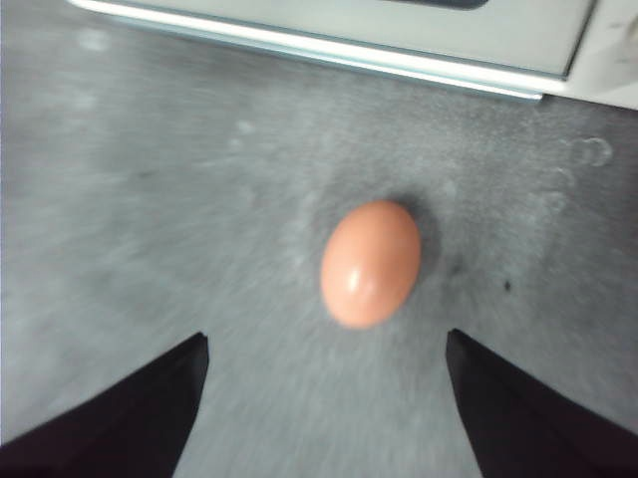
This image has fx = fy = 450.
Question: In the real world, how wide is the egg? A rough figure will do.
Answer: roughly 4 cm

